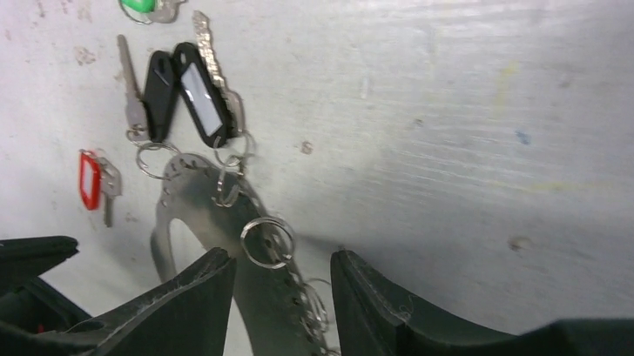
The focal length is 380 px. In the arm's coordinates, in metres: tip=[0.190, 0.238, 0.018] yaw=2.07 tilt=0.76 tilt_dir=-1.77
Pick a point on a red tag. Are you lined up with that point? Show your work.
Red tag: pixel (88, 184)
Going straight down, the gripper lands at: (304, 239)
Gap right in the image ≈ -0.177 m
Gap up in the image ≈ -0.014 m, after correcting for the viewing angle (in raw pixels, the point is above the landing spot)
Image right, in the arm's axes = (cos(yaw), sin(yaw)) = (cos(2.07), sin(2.07)) = (-0.479, 0.878)
Image up, in the arm's axes = (-sin(yaw), cos(yaw)) = (-0.878, -0.479)
Move = gap right × image right + gap up × image up = -0.177 × (-0.479, 0.878) + (-0.014) × (-0.878, -0.479) = (0.097, -0.149) m
Target = tip + move = (0.190, 0.238) + (0.097, -0.149) = (0.287, 0.089) m
Distance to move = √(0.097² + (-0.149)²) = 0.178 m
Lined up (within 0.02 m)? 0.178 ≥ 0.02, so no
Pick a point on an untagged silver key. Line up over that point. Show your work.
Untagged silver key: pixel (137, 134)
Going straight down, the gripper lands at: (304, 239)
Gap right in the image ≈ -0.113 m
Gap up in the image ≈ 0.030 m
Image right, in the arm's axes = (cos(yaw), sin(yaw)) = (cos(2.07), sin(2.07)) = (-0.479, 0.878)
Image up, in the arm's axes = (-sin(yaw), cos(yaw)) = (-0.878, -0.479)
Move = gap right × image right + gap up × image up = -0.113 × (-0.479, 0.878) + 0.030 × (-0.878, -0.479) = (0.028, -0.114) m
Target = tip + move = (0.190, 0.238) + (0.028, -0.114) = (0.218, 0.124) m
Distance to move = √(0.028² + (-0.114)²) = 0.117 m
Lined up already (within 0.02 m)? 0.117 ≥ 0.02, so no
